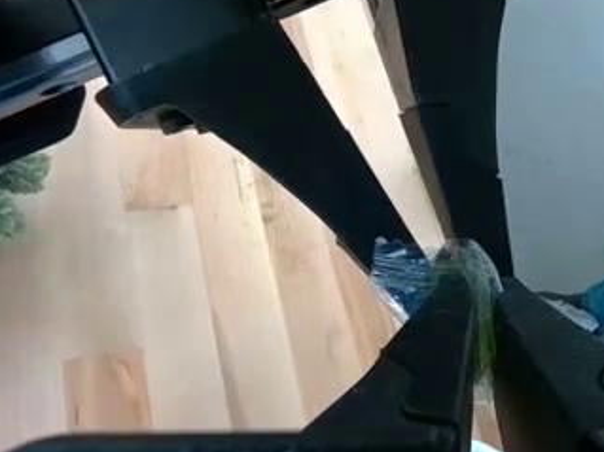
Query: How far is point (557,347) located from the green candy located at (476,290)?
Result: 2.4 cm
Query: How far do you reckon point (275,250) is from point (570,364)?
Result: ~38.5 cm
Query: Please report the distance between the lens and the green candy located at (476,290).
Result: Roughly 9.6 cm from the viewpoint.
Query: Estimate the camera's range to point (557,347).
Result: Depth: 7.3 cm.
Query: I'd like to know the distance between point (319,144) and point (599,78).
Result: Around 197.1 cm, point to point.
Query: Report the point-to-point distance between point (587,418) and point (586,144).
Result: roughly 179.7 cm
